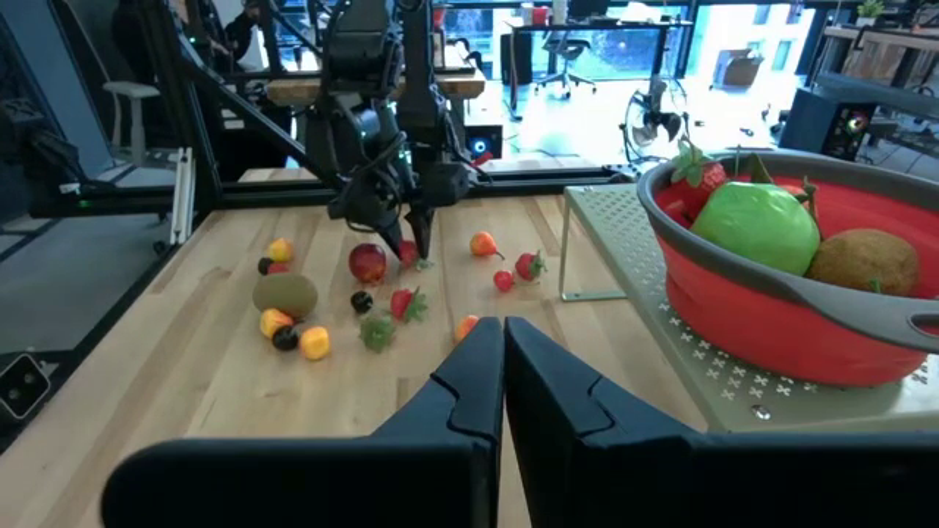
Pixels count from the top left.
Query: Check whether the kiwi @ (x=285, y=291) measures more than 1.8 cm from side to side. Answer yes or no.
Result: yes
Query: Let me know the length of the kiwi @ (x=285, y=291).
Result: 6.7 cm
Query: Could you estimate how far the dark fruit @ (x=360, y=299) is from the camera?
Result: 53.4 cm
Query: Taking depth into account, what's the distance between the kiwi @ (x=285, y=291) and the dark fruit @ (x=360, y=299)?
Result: 8.0 cm
